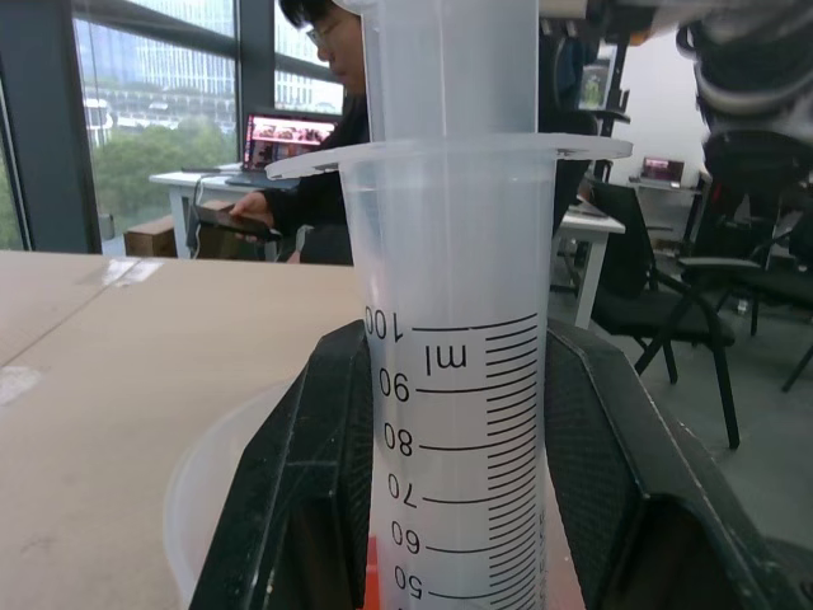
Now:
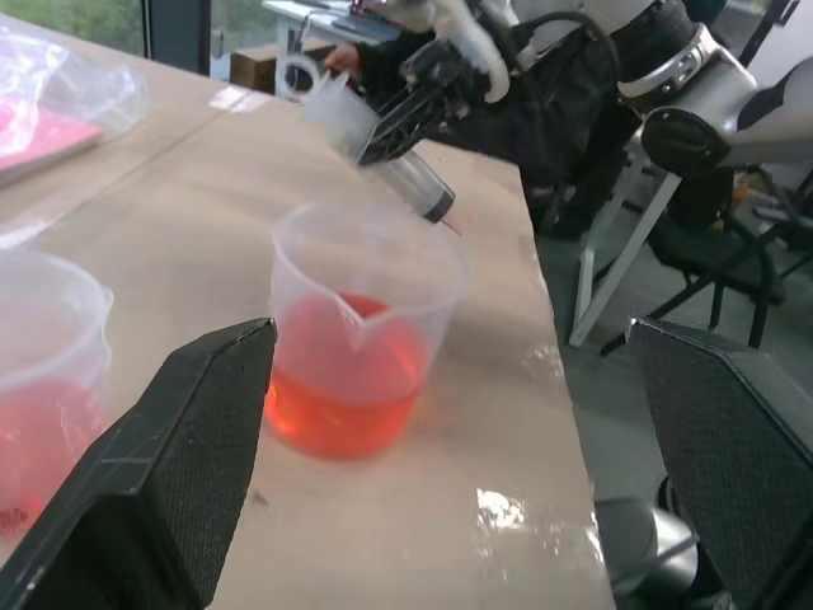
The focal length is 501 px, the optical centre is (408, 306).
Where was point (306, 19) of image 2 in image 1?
[198, 184]
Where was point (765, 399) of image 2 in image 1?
on the gripper
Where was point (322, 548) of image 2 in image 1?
out of view
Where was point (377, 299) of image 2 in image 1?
hidden
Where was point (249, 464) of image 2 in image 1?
on the gripper
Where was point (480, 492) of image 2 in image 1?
out of view
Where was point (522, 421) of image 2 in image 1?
out of view
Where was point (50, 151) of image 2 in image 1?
out of view
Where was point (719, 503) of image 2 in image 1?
on the gripper
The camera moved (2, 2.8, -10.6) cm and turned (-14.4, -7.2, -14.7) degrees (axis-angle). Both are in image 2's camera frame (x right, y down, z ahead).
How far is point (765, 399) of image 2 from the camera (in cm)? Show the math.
Match in image 1: it moves with the camera, so can't triangulate
Depth ~ 6.6 cm
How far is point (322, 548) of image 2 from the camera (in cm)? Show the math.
Match in image 1: out of view, so can't triangulate
Depth ~ 20.9 cm
